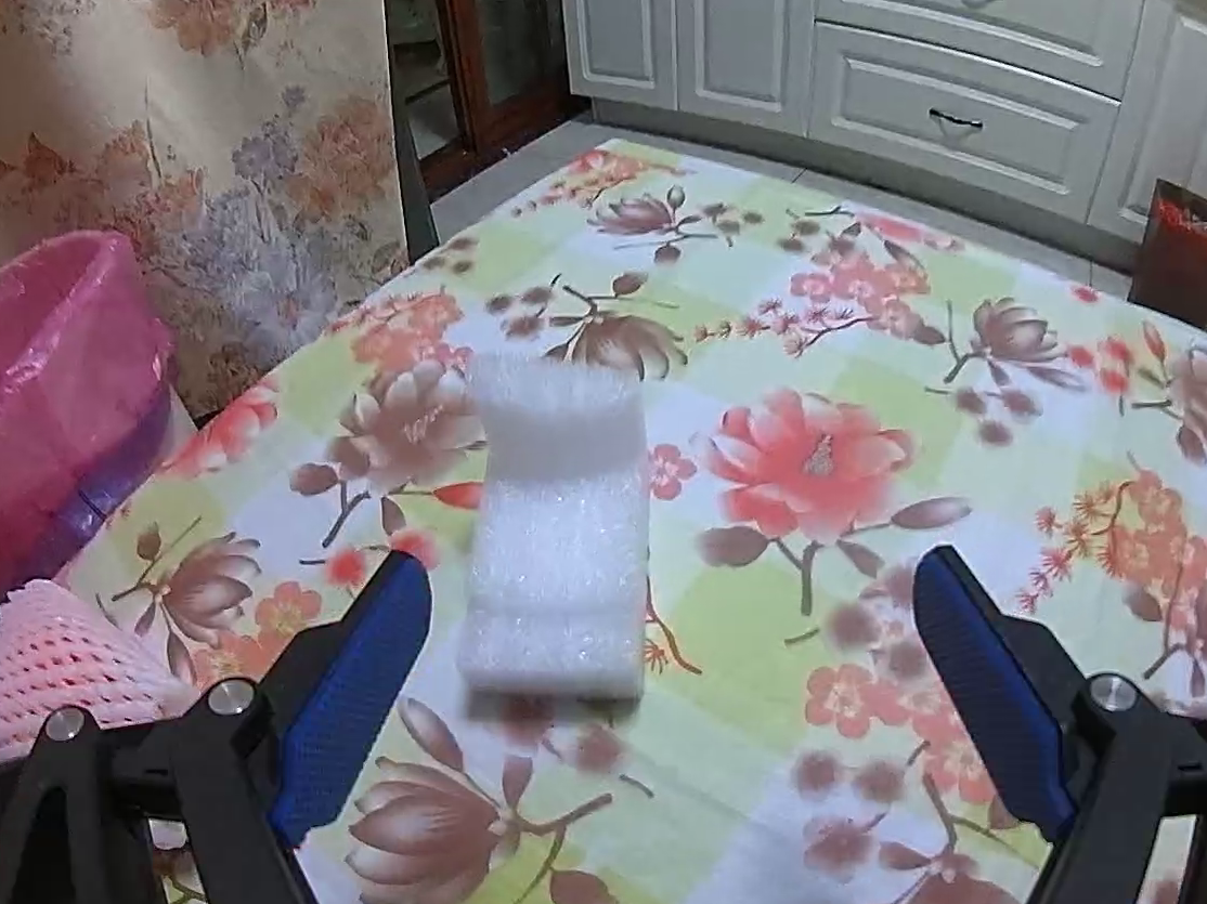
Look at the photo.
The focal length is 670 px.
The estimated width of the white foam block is 0.051 m.
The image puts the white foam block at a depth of 0.192 m.
